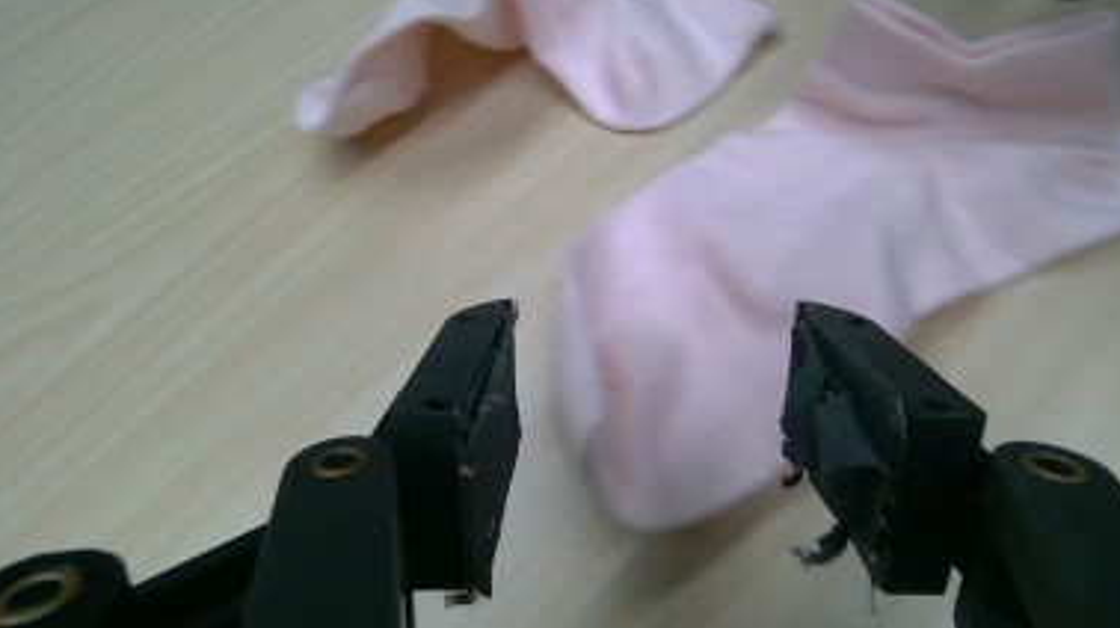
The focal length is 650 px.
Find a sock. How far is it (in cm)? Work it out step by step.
Pixel: (860, 232)
Opposite edges: (562, 411), (1115, 28)
Apparent size = sqrt((1115 - 562)**2 + (411 - 28)**2) = 673 px
Actual size ~ 17.7 cm
Distance = focal length * actual size / apparent size = 650 * 17.7 / 673 = 17.1 cm
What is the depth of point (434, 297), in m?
0.181
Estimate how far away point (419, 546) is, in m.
0.074
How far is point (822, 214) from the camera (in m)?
0.172
